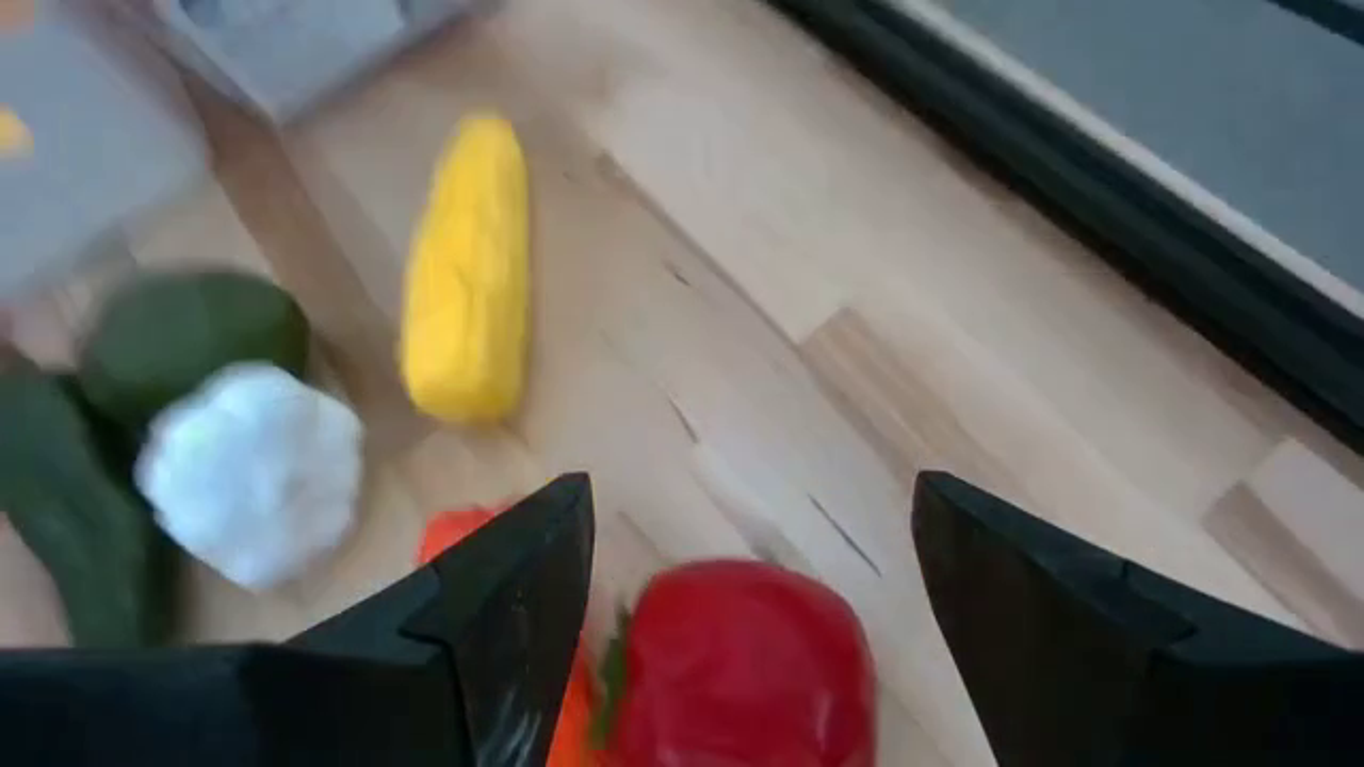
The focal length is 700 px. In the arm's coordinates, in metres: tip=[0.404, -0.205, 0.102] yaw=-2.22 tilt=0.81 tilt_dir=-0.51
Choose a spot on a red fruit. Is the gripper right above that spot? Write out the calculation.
Red fruit: pixel (751, 678)
Spot straight below the gripper: (768, 569)
Error right in the image ~ -0.004 m
Error up in the image ~ -0.023 m
Image right, in the arm's axes = (cos(yaw), sin(yaw)) = (cos(-2.22), sin(-2.22)) = (-0.605, -0.797)
Image up, in the arm's axes = (-sin(yaw), cos(yaw)) = (0.797, -0.605)
Move = error right * image right + error up * image up = -0.004 * (-0.605, -0.797) + (-0.023) * (0.797, -0.605) = (-0.016, 0.017) m
Goal = tip + move = (0.404, -0.205) + (-0.016, 0.017) = (0.388, -0.188) m
Length of the move = sqrt((-0.016)**2 + 0.017**2) = 0.023 m
Lined up (within 0.02 m)? 0.023 >= 0.02, so no
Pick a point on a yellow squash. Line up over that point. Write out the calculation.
Yellow squash: pixel (465, 307)
Spot straight below the gripper: (768, 569)
Error right in the image ~ -0.089 m
Error up in the image ~ 0.082 m
Image right, in the arm's axes = (cos(yaw), sin(yaw)) = (cos(-2.22), sin(-2.22)) = (-0.605, -0.797)
Image up, in the arm's axes = (-sin(yaw), cos(yaw)) = (0.797, -0.605)
Move = error right * image right + error up * image up = -0.089 * (-0.605, -0.797) + 0.082 * (0.797, -0.605) = (0.119, 0.021) m
Goal = tip + move = (0.404, -0.205) + (0.119, 0.021) = (0.523, -0.184) m
Length of the move = sqrt(0.119**2 + 0.021**2) = 0.121 m
Lined up before moving (within 0.02 m)? 0.121 >= 0.02, so no
